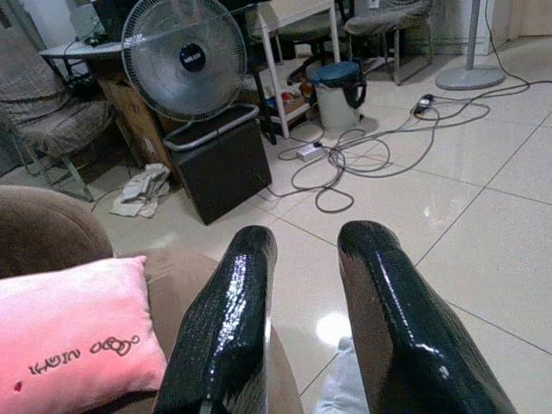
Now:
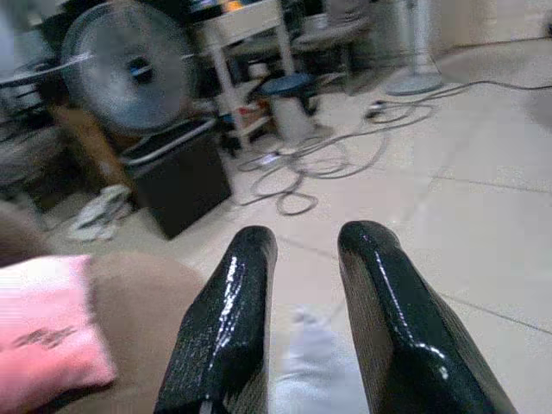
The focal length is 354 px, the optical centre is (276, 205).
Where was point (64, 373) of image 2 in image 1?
[131, 379]
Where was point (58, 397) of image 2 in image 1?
[124, 396]
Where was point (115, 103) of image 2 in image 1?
[165, 89]
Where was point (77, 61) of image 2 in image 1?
[132, 46]
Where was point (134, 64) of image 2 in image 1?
[185, 50]
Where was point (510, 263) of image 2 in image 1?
out of view
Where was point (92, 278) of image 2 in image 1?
[146, 279]
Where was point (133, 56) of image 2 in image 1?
[185, 42]
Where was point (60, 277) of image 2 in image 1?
[122, 283]
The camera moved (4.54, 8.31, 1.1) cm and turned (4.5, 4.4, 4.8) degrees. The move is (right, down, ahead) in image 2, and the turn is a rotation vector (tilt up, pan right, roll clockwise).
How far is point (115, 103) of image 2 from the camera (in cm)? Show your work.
Match in image 1: (165, 89)
Lens distortion: small
Corrected for the turn = (165, 89) rotated by (-4.5, -4.4, -4.8) degrees = (129, 127)
Shift in y = 127 - 103 = 24 px
Pixels from centre = 127 - 205 = -78 px
Depth = (focal length * move down - pixels from centre * move ahead) / shift = (354 * 8.31 - (-78) * 1.1) / 24 = (2941.74 - (-85.8)) / 24 = 3027.54 / 24 = 126.1 cm
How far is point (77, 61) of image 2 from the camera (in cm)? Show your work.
Match in image 1: (132, 46)
Lens distortion: small
Corrected for the turn = (132, 46) rotated by (-4.5, -4.4, -4.8) degrees = (92, 87)
Shift in y = 87 - 61 = 26 px
Pixels from centre = 87 - 205 = -118 px
Depth = (focal length * move down - pixels from centre * move ahead) / shift = (354 * 8.31 - (-118) * 1.1) / 26 = (2941.74 - (-129.8)) / 26 = 3071.54 / 26 = 118.1 cm
